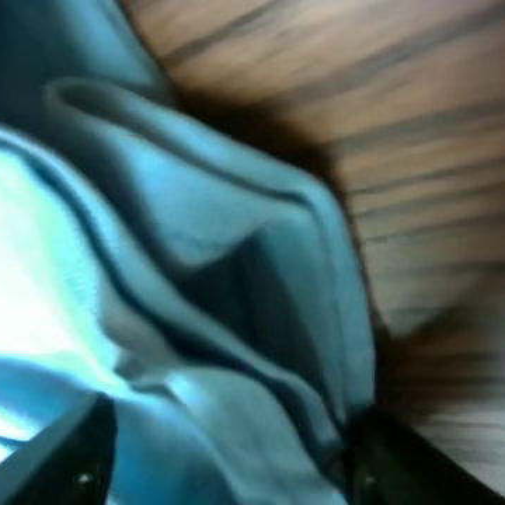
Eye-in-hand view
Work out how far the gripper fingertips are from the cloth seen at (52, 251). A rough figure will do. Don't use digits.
five centimetres
